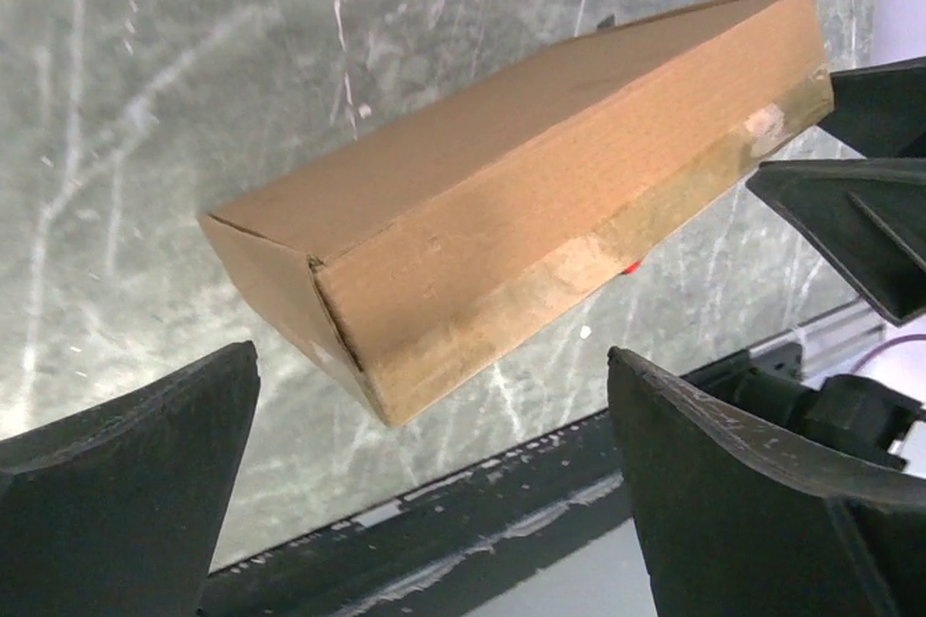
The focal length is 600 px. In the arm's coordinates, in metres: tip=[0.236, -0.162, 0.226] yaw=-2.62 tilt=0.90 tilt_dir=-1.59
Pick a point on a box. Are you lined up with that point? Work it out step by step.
Box: pixel (429, 241)
Where the gripper would land, going straight down: (370, 329)
Error right in the image: about 0.021 m
Error up in the image: about 0.025 m
Image right, in the arm's axes = (cos(yaw), sin(yaw)) = (cos(-2.62), sin(-2.62)) = (-0.867, -0.498)
Image up, in the arm's axes = (-sin(yaw), cos(yaw)) = (0.498, -0.867)
Move = error right * image right + error up * image up = 0.021 * (-0.867, -0.498) + 0.025 * (0.498, -0.867) = (-0.006, -0.032) m
New position = tip + move = (0.236, -0.162) + (-0.006, -0.032) = (0.230, -0.194) m
Distance to move = sqrt((-0.006)^2 + (-0.032)^2) = 0.033 m
Lined up (within 0.02 m)? 0.033 >= 0.02, so no
